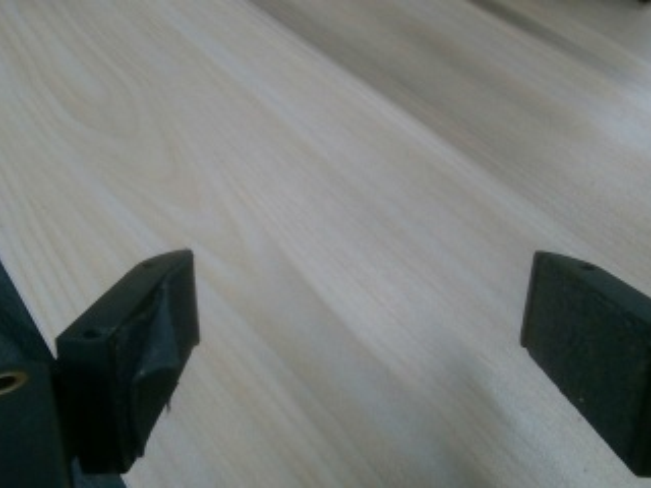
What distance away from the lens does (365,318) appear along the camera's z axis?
130 millimetres

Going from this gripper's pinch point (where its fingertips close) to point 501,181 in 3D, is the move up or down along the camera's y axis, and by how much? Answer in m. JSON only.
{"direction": "up", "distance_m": 0.027}

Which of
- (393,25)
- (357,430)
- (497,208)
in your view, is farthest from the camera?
(393,25)

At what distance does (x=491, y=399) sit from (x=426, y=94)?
0.112 m

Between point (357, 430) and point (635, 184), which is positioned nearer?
point (357, 430)

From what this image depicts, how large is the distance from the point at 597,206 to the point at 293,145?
104 mm

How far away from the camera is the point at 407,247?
14.0 cm

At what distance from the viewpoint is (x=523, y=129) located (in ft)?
0.525

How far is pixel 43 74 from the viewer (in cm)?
19.4

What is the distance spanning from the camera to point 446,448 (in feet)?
0.370

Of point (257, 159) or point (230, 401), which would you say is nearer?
point (230, 401)

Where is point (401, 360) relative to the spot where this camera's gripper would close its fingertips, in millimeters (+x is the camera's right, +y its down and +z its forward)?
(14, 26, 11)

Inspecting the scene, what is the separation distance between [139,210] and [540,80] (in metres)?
0.157

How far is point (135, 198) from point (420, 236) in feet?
0.328

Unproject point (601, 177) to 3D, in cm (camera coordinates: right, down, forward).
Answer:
(9.2, -2.2, 14.8)

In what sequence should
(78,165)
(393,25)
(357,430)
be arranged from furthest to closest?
(393,25), (78,165), (357,430)

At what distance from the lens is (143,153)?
0.545ft

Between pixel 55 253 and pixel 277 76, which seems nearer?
pixel 55 253

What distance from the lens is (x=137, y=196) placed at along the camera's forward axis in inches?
6.16

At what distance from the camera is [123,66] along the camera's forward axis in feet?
0.629

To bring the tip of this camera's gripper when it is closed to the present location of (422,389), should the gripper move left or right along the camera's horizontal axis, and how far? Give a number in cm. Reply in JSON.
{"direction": "right", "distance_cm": 1.9}

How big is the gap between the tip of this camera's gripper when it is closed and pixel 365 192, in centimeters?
4.6

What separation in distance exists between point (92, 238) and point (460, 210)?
124mm

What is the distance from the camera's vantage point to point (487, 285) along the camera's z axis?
13.3 cm

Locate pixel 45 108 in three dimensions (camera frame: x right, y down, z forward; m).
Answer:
(-0.118, -0.057, 0.183)

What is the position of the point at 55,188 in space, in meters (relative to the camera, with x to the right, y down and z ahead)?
(-0.100, -0.021, 0.161)
